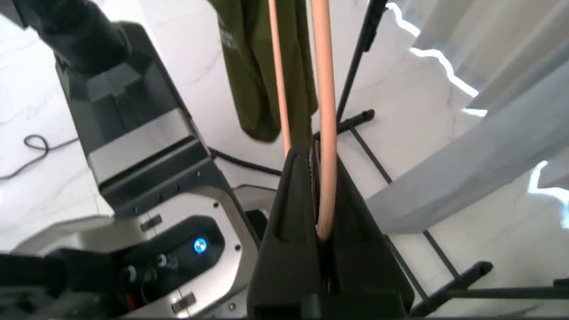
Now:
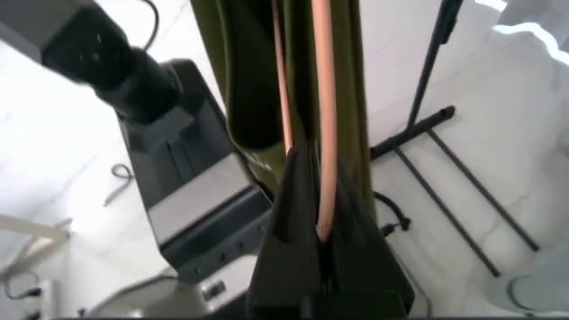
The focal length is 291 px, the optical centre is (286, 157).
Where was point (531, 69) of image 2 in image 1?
[434, 88]
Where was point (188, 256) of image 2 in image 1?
[126, 196]
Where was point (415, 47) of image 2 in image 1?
[347, 56]
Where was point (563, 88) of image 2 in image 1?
[454, 106]
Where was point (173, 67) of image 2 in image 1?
[123, 28]
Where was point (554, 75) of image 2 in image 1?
[449, 95]
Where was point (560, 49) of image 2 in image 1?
[454, 74]
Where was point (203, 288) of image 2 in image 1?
[140, 220]
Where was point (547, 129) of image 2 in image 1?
[441, 137]
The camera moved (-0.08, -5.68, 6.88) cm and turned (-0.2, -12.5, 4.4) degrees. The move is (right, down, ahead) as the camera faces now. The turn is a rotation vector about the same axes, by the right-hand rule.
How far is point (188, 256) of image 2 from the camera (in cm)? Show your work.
Match in image 1: (126, 196)
Lens distortion: small
With the camera's turn undone = (126, 196) rotated by (0.2, 12.5, -4.4) degrees = (204, 200)
Disparity in y = 200 - 256 = -56 px
Pixels from centre = 200 - 157 = 43 px
Depth = (focal length * move down - pixels from centre * move ahead) / disparity = (291 * (-5.68) - 43 * 6.88) / (-56) = (-1652.88 - 295.84) / (-56) = -1948.72 / (-56) = 34.8 cm
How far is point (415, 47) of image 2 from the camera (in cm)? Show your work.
Match in image 1: (347, 56)
Lens distortion: small
With the camera's turn undone = (347, 56) rotated by (0.2, 12.5, -4.4) degrees = (409, 40)
Disparity in y = 40 - 47 = -7 px, too small to triangulate
Depth by eye ~ 126.7 cm
